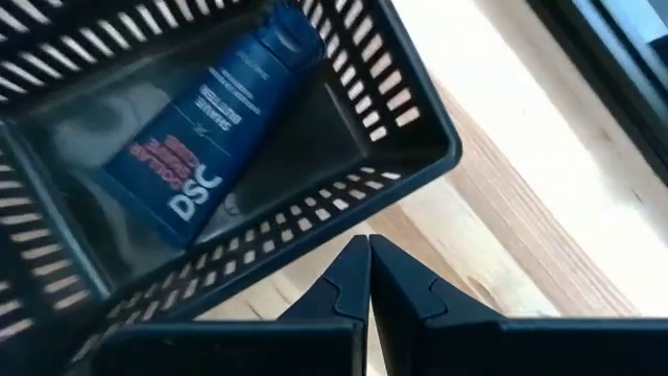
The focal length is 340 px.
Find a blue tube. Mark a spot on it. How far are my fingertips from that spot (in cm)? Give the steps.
Where the fingertips would meet: at (373, 246), depth ≈ 10.9 cm
Blue tube: at (172, 171), depth ≈ 13.5 cm
Ahead = object depth − fingertip depth = 13.5 − 10.9 = 2.6 cm
Right of the fingertips ≈ -7.8 cm
Down from the fingertips ≈ -2.5 cm
Distance = √(ahead² + right² + down²) = √(2.6² + (-7.8)² + (-2.5)²) = 8.6 cm
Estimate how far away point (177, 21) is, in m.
0.143
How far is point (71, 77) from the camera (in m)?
0.140
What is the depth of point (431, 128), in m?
0.114
